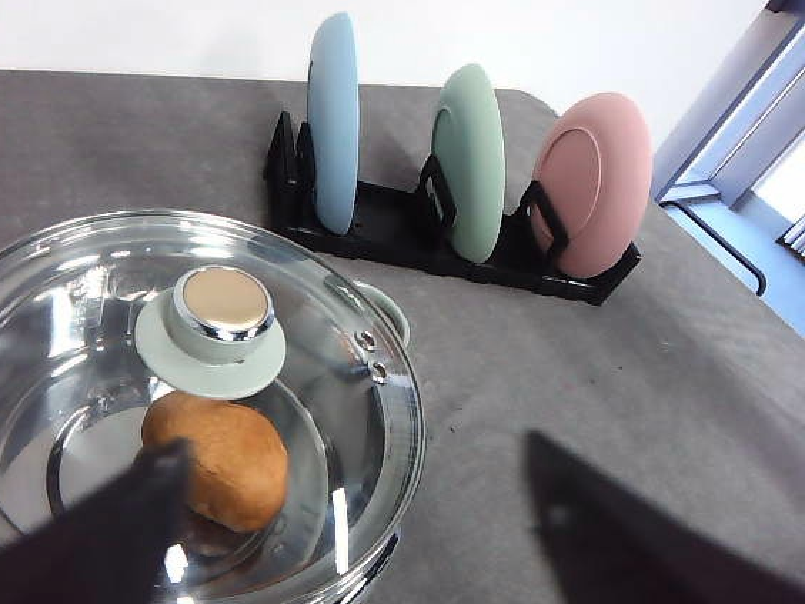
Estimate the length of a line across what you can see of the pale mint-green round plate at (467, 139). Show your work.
Physical size ≈ 19.2 cm
Edge pixels: (461, 69), (477, 261)
Size in the image = √((477 − 461)² + (261 − 69)²) = 193 px
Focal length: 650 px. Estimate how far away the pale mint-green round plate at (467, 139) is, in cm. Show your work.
Distance = focal length × physical size / size in the image = 650 × 19.2 / 193 = 64.7 cm
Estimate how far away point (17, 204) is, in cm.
55.7
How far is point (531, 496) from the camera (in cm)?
52.9
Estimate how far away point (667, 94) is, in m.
1.437
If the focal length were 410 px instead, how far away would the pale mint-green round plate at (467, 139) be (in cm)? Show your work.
Distance = focal length × physical size / size in the image = 410 × 19.2 / 193 = 40.8 cm
